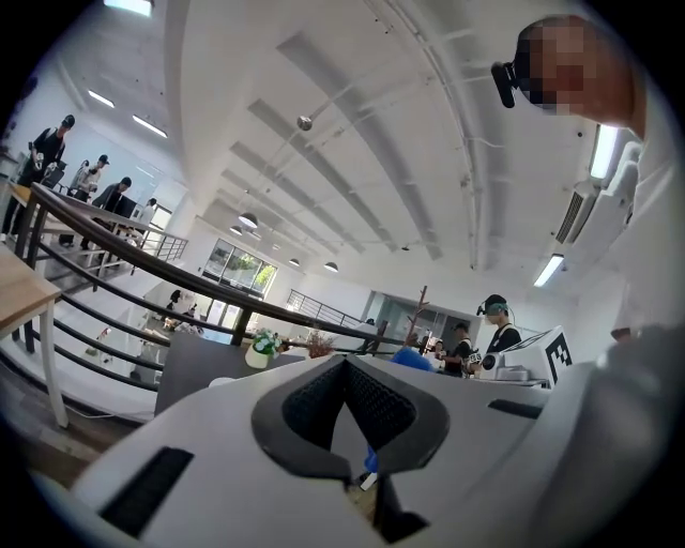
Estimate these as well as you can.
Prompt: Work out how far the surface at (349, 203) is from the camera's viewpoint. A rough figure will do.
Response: Around 4.0 metres.

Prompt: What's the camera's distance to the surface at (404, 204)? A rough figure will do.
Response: I'd estimate 3.1 metres.

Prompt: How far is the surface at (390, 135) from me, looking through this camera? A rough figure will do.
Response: About 2.0 metres from the camera.

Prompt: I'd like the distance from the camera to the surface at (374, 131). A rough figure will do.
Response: That's 2.0 metres.

